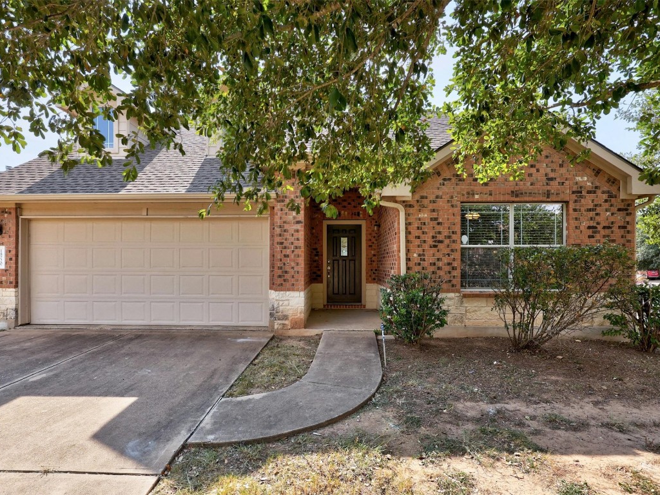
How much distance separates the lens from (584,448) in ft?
10.3

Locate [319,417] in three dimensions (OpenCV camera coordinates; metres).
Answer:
(-0.11, 1.72, 3.49)

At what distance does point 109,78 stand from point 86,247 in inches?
238

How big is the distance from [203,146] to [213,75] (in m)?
6.37

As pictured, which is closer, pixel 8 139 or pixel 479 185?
pixel 8 139

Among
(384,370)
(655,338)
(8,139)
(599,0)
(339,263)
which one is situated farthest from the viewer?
(339,263)

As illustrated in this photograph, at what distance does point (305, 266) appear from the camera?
786 centimetres

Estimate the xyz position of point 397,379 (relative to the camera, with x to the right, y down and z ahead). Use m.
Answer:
(0.91, 1.80, 4.70)

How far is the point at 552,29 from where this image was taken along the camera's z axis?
130 inches

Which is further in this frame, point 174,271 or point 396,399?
point 174,271

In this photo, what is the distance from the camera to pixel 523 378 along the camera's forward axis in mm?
4853

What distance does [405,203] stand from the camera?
693 cm

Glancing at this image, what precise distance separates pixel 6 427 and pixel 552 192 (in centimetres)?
883

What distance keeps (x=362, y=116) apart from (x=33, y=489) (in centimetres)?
436

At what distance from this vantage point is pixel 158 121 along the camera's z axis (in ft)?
10.7

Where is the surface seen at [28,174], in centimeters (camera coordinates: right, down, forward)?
(-728, -177, 819)

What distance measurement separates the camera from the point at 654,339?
5.99 metres

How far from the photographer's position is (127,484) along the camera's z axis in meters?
2.60

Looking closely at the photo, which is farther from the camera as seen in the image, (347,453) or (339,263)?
(339,263)

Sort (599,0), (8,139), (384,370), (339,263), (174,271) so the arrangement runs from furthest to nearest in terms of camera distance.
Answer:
1. (339,263)
2. (174,271)
3. (384,370)
4. (8,139)
5. (599,0)

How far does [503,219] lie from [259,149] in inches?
209

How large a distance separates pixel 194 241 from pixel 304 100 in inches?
194

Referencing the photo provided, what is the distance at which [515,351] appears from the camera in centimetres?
596
